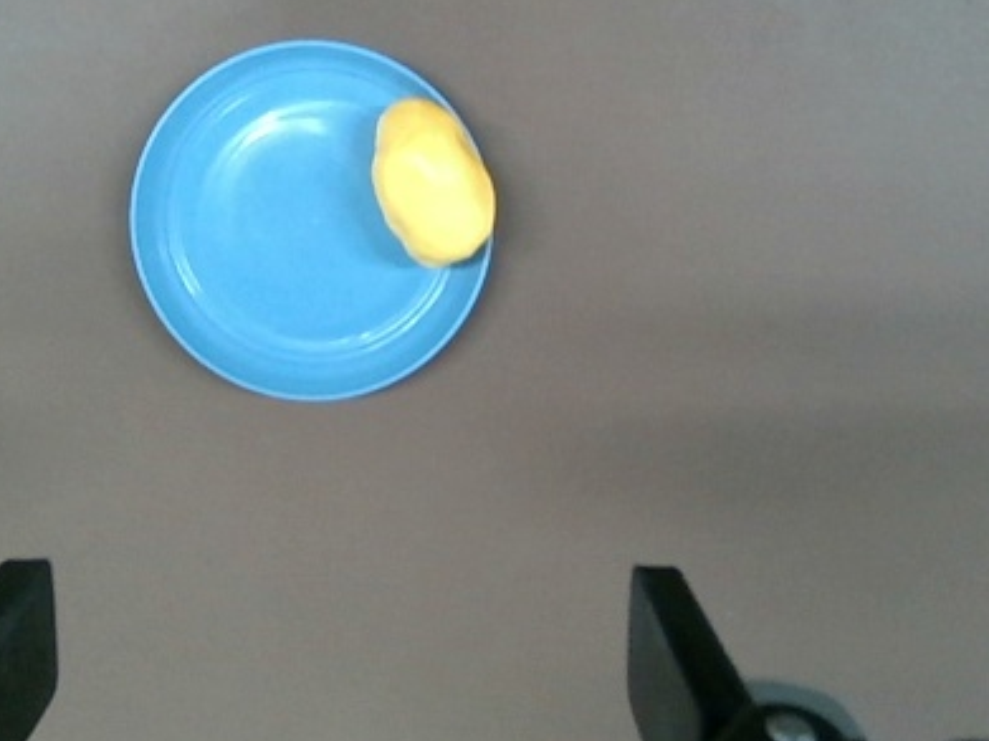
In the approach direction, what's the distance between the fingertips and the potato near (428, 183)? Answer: 34.4cm
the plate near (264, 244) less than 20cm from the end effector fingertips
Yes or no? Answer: no
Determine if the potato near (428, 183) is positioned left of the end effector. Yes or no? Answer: no
